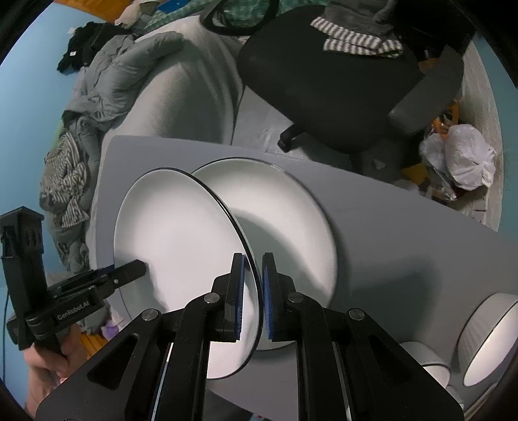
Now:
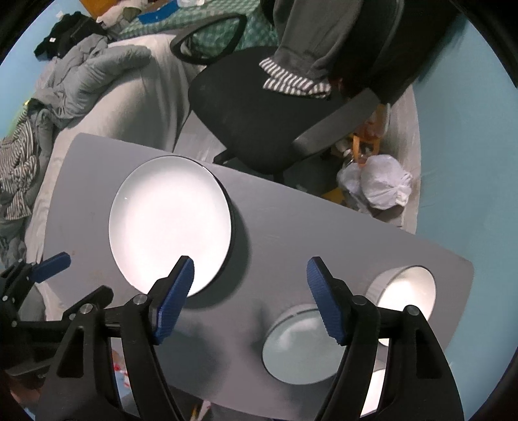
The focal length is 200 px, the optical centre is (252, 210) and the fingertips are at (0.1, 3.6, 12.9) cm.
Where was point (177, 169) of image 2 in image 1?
[245, 175]
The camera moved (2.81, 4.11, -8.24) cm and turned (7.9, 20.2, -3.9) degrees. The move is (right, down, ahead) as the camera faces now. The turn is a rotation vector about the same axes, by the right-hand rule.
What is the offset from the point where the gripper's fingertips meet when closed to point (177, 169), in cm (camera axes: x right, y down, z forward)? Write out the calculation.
Same point in image 1: (245, 175)
Lens distortion: small
Without the rotation = (245, 175) rotated by (-7.9, -20.2, 3.9) degrees = (173, 199)
Parallax in y = 199 − 169 = 30 px
Pixels from centre = 199 − 210 = -11 px
Depth = (focal length × move down − pixels from centre × move ahead) ÷ parallax = (200 × 4.11 − (-11) × (-8.24)) ÷ 30 = (822 − 90.64) ÷ 30 = 731.36 ÷ 30 = 24.4 cm
Right of the camera ≈ -9.7 cm
Down from the camera ≈ -5.3 cm
From the fingertips = (right, down, depth) − fingertips = (-9.7, -5.3, 24.4) − (0.1, 3.6, 12.9) = (-9.8, -8.9, 11.5) cm
Between the fingers? no
